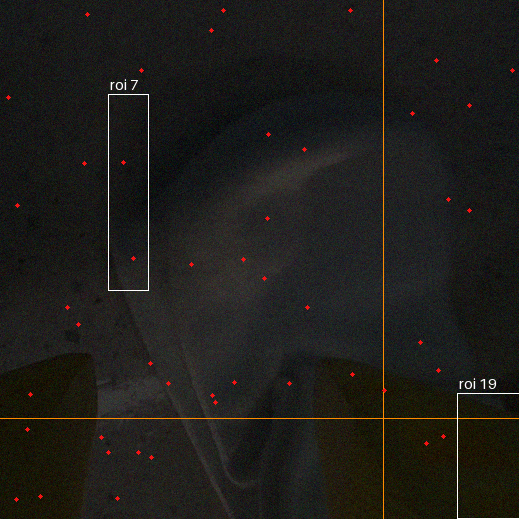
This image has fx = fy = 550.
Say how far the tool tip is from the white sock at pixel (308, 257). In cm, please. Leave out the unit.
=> 5.4
